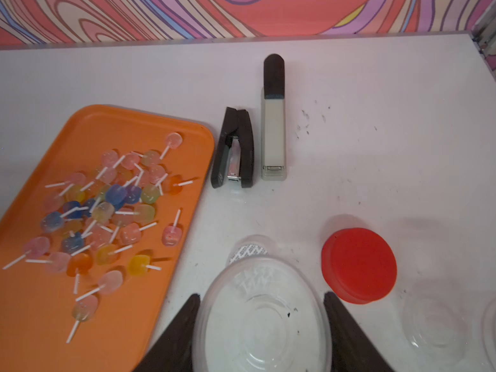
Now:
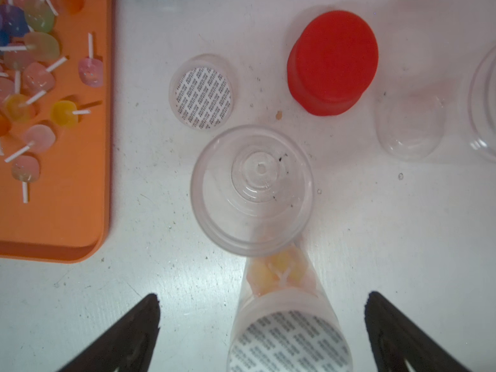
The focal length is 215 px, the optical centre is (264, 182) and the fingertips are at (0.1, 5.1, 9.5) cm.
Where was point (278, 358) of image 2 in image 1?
out of view
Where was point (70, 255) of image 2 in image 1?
out of view
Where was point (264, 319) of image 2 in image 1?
out of view
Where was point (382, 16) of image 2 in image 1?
[394, 229]
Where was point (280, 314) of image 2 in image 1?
out of view
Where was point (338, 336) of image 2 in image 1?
out of view
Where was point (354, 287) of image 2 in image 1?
out of view
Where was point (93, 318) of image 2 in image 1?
out of view
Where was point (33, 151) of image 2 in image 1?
[99, 292]
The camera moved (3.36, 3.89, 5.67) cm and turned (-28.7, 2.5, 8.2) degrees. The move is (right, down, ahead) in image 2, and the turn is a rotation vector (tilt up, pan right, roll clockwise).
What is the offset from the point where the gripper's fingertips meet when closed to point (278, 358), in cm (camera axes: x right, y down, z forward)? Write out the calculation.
Match in image 1: out of view, so can't triangulate
Depth ≈ 9.2 cm
Right of the camera ≈ 0.6 cm
Down from the camera ≈ 7.0 cm
From the fingertips = (right, down, depth) − fingertips = (0.6, 7.0, 9.2) − (0.1, 5.1, 9.5) = (0.5, 1.9, -0.3) cm
Would closing now pinch that exact spot? maybe
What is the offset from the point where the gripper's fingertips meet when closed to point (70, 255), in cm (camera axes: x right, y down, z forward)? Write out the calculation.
Match in image 1: out of view, so can't triangulate
Depth ≈ 20.6 cm
Right of the camera ≈ -18.7 cm
Down from the camera ≈ 6.6 cm
From the fingertips = (right, down, depth) − fingertips = (-18.7, 6.6, 20.6) − (0.1, 5.1, 9.5) = (-18.8, 1.5, 11.1) cm
Would closing now pinch that exact spot? no
